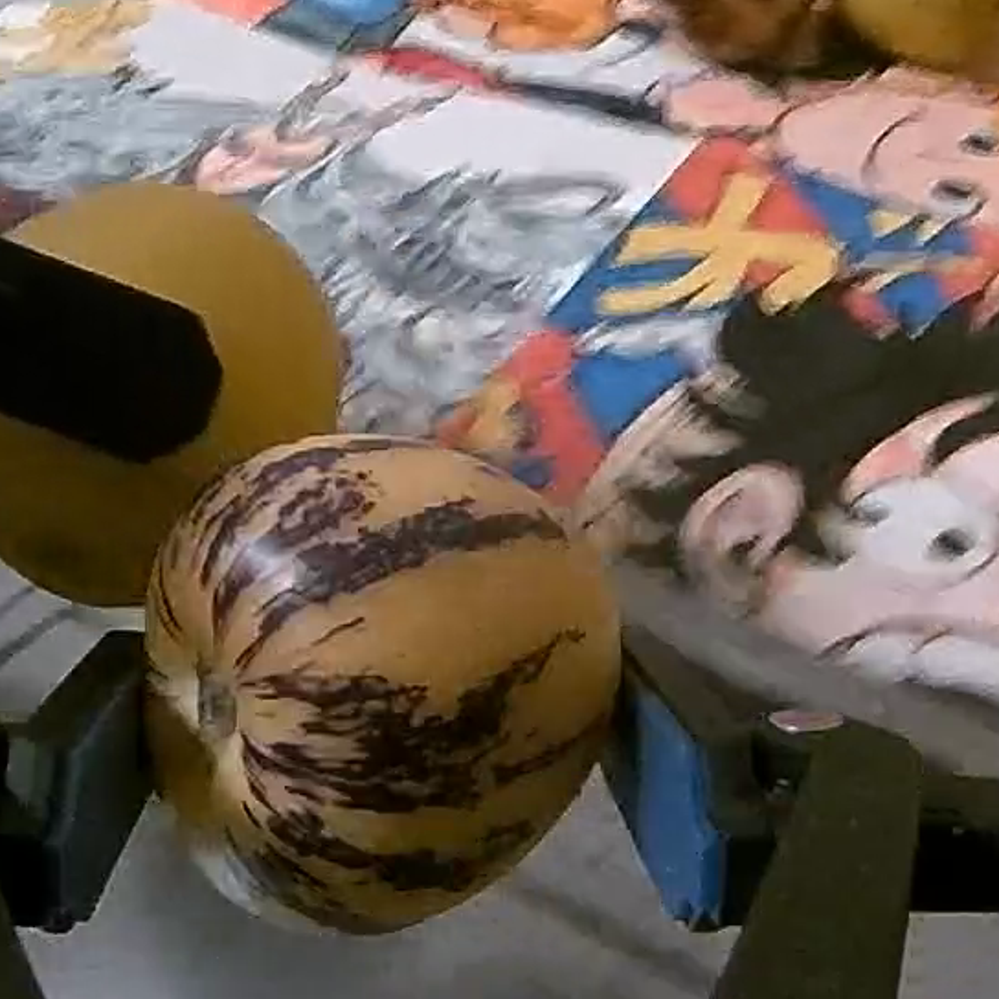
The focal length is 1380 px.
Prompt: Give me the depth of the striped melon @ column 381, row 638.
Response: Estimated at 4.3in.

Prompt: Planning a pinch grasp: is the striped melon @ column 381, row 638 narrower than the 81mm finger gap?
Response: Yes.

